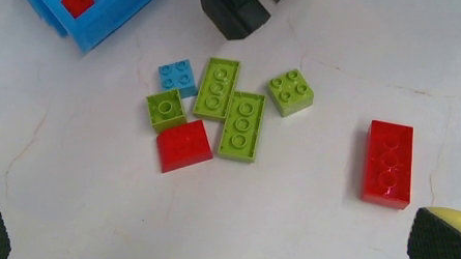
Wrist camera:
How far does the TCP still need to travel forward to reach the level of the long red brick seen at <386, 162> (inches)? 7.5 in
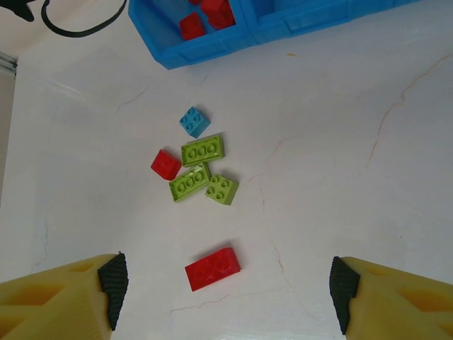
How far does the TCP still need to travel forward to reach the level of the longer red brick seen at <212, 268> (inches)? 7.1 in
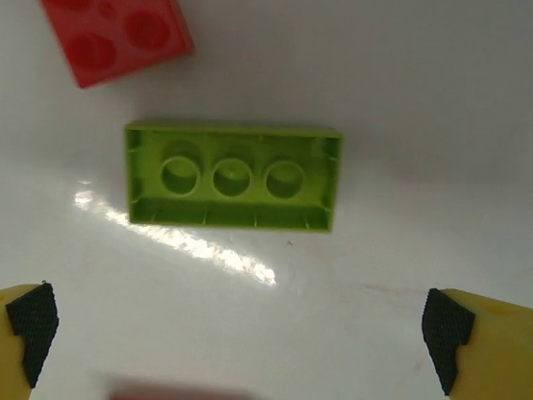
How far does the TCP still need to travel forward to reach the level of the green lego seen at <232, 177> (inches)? 1.4 in
